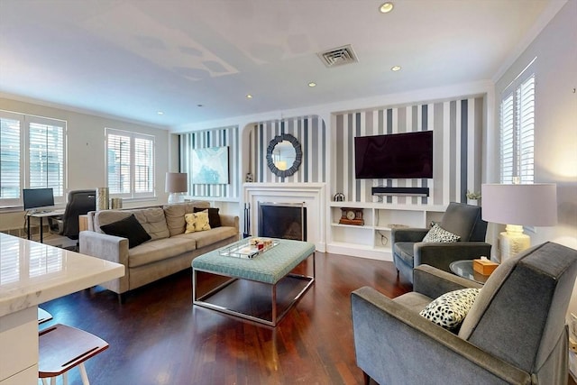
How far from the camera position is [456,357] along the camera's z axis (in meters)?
1.08

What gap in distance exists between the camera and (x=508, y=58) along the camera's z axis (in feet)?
9.31

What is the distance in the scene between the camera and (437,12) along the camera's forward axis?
6.81 ft

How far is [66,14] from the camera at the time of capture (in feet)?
6.89

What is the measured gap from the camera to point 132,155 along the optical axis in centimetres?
585

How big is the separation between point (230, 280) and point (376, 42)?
120 inches

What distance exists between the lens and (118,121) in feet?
18.1

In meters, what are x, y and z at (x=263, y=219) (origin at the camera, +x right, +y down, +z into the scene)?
(-0.50, 0.54, 5.31)

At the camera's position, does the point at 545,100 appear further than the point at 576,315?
Yes

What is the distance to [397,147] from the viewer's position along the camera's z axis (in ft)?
13.6

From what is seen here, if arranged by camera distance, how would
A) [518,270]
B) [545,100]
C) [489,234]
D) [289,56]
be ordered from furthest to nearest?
[489,234]
[289,56]
[545,100]
[518,270]

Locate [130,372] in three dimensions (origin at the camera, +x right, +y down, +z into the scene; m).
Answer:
(-1.03, 1.18, 1.73)

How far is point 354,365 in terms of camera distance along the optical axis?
180cm

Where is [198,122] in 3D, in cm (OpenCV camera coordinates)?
(-202, -158, 593)

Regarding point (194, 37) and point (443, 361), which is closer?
point (443, 361)

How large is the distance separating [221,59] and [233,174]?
3.31 meters

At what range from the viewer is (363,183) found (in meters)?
4.50

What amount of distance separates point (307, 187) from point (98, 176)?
4.13 metres

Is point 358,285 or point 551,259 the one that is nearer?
point 551,259

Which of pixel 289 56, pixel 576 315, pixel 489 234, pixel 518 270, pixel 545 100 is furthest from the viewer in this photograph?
pixel 489 234

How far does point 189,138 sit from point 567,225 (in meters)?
6.66

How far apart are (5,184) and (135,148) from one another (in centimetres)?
225

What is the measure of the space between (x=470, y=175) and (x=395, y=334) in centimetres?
344
